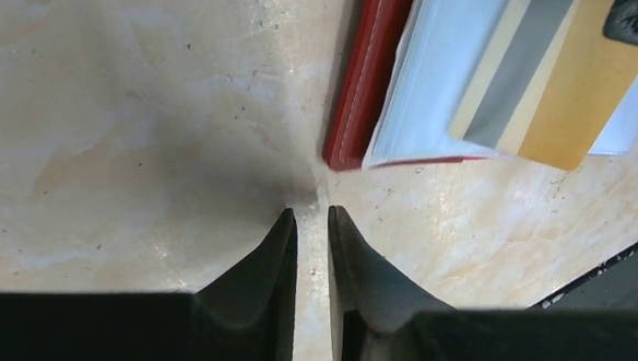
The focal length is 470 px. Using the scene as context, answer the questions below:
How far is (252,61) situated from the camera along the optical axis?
12.0 centimetres

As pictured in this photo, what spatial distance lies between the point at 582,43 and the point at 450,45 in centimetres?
4.7

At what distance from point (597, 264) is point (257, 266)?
27.0 centimetres

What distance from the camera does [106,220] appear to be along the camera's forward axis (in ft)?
0.404

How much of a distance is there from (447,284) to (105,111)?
169 mm

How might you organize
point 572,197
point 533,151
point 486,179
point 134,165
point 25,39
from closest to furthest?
point 25,39
point 134,165
point 533,151
point 486,179
point 572,197

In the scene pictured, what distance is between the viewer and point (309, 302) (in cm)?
18.0

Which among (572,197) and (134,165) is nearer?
(134,165)

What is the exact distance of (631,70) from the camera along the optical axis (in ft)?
0.502

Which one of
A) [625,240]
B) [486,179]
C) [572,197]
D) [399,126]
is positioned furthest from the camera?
[625,240]

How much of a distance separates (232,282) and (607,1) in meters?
0.139

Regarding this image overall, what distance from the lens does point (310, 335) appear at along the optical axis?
7.53 inches

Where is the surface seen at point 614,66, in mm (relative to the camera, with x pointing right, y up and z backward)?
(96, 37, -152)

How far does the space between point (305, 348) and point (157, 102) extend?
12.3 centimetres

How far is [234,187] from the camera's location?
0.450ft

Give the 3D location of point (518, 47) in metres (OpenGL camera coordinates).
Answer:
(0.061, 0.041, -0.142)

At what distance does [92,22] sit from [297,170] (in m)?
0.069

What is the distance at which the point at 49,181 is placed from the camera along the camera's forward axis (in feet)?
0.364

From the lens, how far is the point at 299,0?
11.7 cm

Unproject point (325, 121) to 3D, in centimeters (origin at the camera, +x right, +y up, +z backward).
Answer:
(0.2, 1.7, -14.0)

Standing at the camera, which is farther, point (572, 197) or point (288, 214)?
point (572, 197)

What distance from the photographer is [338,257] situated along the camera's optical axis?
0.111m
